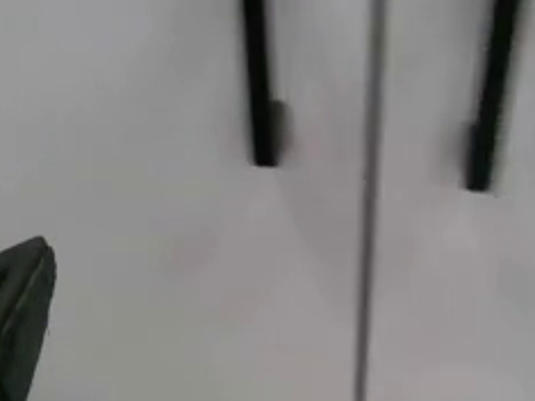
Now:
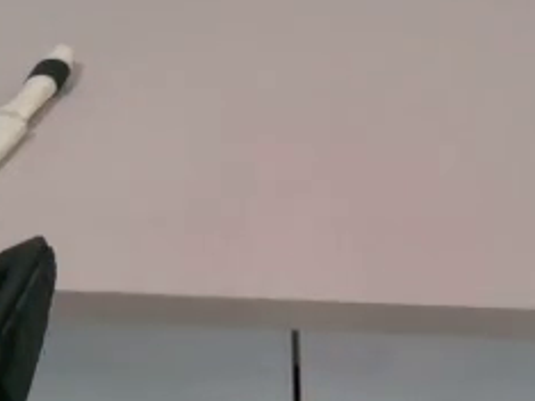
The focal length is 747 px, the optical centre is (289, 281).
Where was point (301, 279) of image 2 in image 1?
out of view
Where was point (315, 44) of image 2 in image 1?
out of view
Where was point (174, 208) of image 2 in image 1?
out of view
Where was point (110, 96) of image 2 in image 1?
out of view
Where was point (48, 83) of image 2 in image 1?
out of view
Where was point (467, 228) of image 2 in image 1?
out of view
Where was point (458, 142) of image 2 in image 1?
out of view
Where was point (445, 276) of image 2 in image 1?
out of view
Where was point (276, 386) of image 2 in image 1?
out of view
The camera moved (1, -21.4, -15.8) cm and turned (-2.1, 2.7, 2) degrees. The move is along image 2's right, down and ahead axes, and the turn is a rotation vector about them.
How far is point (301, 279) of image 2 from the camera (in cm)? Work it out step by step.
Same point in image 1: out of view, so can't triangulate
Depth ≈ 33.4 cm
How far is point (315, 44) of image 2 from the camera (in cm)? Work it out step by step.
Same point in image 1: out of view, so can't triangulate
Depth ≈ 50.6 cm
